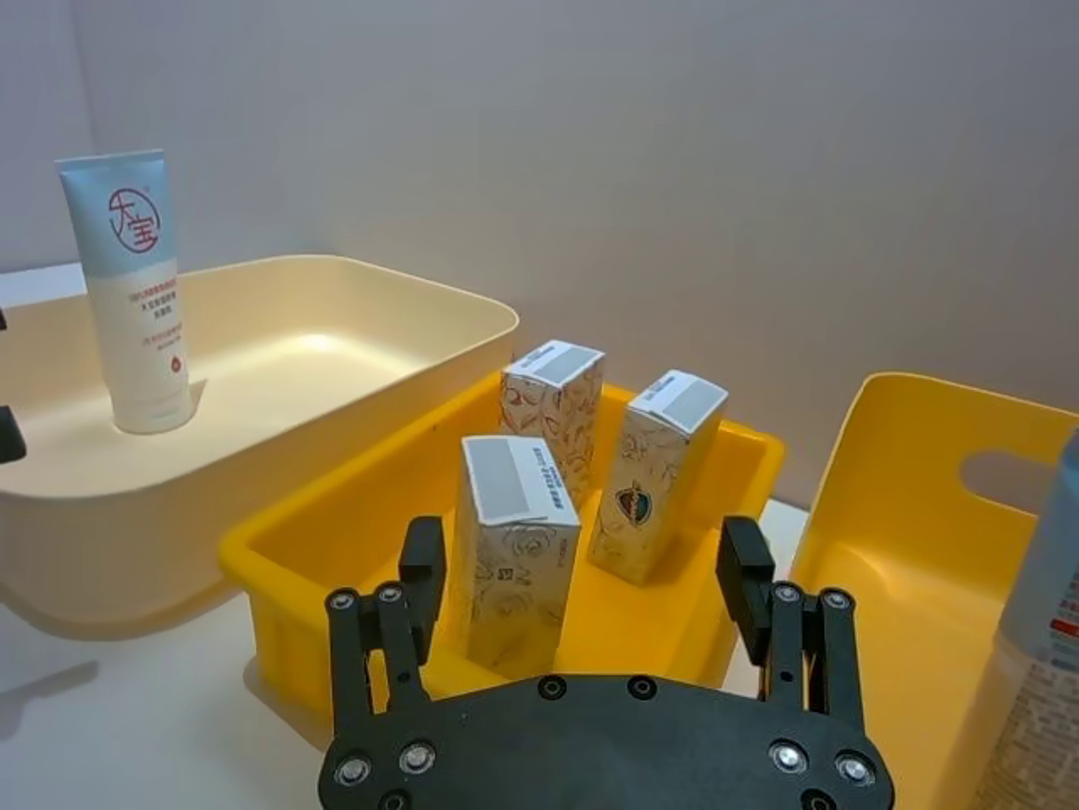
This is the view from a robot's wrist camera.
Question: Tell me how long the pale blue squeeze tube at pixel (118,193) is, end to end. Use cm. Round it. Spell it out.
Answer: Seventeen centimetres.

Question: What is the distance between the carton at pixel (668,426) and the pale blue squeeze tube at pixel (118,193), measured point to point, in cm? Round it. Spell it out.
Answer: Thirty-five centimetres.

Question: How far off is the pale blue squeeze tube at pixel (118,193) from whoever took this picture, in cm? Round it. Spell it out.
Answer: Thirty-nine centimetres.

